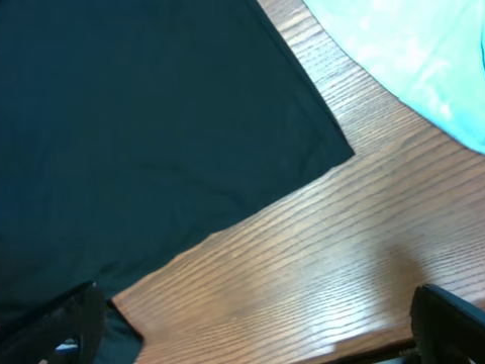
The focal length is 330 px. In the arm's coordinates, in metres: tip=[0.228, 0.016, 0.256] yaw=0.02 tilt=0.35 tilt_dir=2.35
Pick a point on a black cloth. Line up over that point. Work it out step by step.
Black cloth: at (135, 122)
Where the gripper would land: (320, 172)
Error right in the image: about -0.226 m
Error up in the image: about 0.051 m
Image right, in the arm's axes = (cos(yaw), sin(yaw)) = (cos(0.02), sin(0.02)) = (1.000, 0.020)
Image up, in the arm's axes = (-sin(yaw), cos(yaw)) = (-0.020, 1.000)
Move = error right * image right + error up * image up = -0.226 * (1.000, 0.020) + 0.051 * (-0.020, 1.000) = (-0.227, 0.046) m
Target = tip + move = (0.228, 0.016) + (-0.227, 0.046) = (0.001, 0.062) m
Distance to move = sqrt((-0.227)^2 + 0.046^2) = 0.232 m
Lined up already (within 0.02 m)? 0.232 >= 0.02, so no
